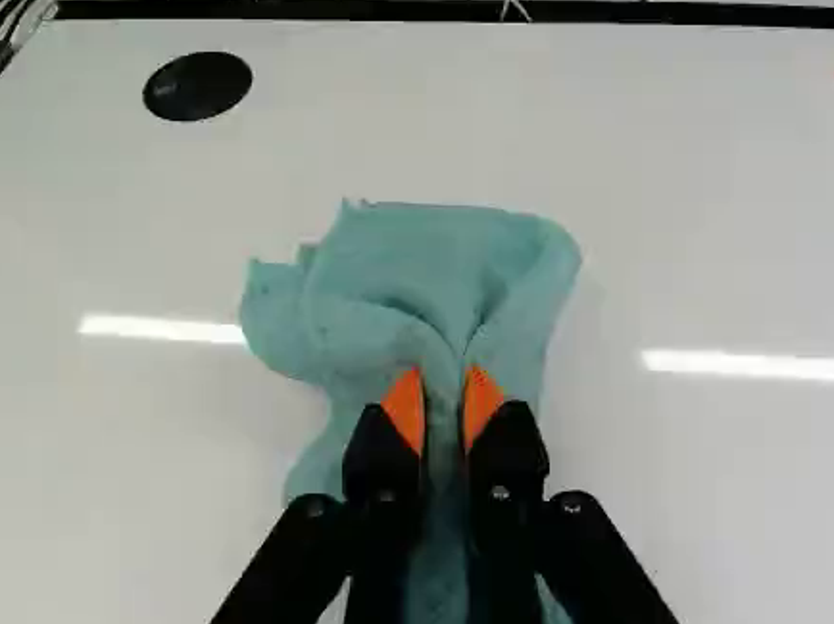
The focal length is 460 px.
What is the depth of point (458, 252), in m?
0.231
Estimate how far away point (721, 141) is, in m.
0.347
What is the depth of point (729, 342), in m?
0.269
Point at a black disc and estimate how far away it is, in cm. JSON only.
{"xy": [198, 87], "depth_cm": 38.2}
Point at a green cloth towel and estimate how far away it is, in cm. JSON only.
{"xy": [437, 288], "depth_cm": 21.7}
